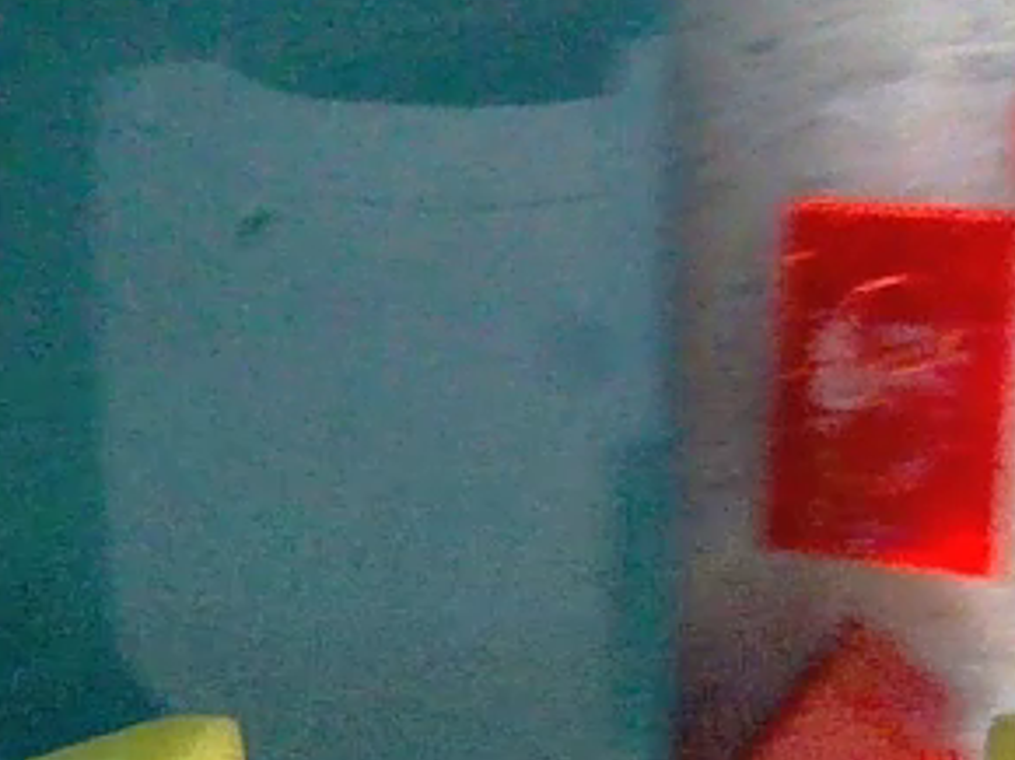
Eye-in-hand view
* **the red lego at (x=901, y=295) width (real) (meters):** 0.029
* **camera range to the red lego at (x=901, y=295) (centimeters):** 18.0
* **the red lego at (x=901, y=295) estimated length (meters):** 0.046
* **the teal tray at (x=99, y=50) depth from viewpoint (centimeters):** 23.6
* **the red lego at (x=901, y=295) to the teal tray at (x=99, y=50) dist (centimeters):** 14.3
